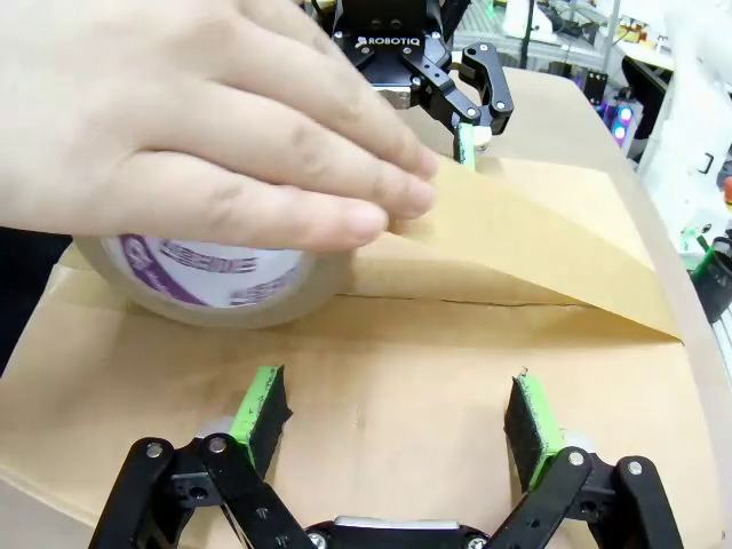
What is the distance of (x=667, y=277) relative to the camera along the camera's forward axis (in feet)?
1.056

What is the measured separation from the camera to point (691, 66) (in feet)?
1.334

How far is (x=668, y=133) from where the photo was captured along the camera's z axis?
505mm

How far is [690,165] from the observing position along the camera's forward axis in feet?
1.606

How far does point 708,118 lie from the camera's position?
16.52 inches
